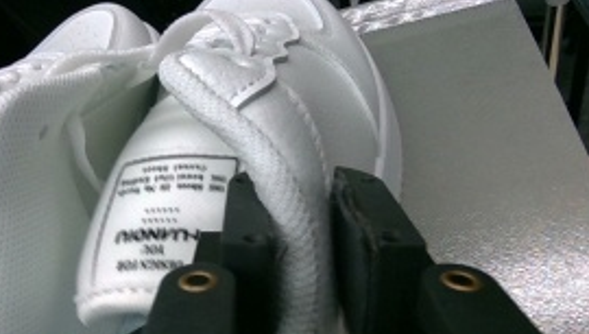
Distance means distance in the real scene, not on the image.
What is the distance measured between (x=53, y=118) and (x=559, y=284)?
15.7 cm

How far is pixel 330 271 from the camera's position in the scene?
0.288 feet

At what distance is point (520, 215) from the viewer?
0.173 metres

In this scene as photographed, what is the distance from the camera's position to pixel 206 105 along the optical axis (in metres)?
0.097

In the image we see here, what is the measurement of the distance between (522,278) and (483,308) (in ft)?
0.357

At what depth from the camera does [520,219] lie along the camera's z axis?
0.563ft

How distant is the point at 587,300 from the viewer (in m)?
0.149

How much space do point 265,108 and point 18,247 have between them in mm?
62

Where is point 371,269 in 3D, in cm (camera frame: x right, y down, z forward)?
(1.2, 1.6, 7.3)

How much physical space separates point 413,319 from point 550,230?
0.115 meters

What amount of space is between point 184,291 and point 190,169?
4.8 cm

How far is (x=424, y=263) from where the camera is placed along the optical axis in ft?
0.239

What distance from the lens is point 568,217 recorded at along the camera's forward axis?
0.548ft

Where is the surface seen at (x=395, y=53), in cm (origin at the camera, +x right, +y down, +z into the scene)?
(5.0, -5.7, 24.2)

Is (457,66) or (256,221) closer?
(256,221)

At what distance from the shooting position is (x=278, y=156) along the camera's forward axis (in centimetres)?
9.0

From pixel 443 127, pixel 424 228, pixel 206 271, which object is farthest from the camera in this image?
pixel 443 127

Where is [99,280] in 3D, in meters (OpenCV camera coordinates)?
(-0.041, 0.024, 0.096)

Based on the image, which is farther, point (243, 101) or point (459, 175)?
point (459, 175)

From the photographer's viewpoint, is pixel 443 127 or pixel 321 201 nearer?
pixel 321 201

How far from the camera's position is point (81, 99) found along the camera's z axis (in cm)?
12.9

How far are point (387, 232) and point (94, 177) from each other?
0.090 metres

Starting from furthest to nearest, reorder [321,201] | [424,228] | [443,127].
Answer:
[443,127] > [424,228] > [321,201]
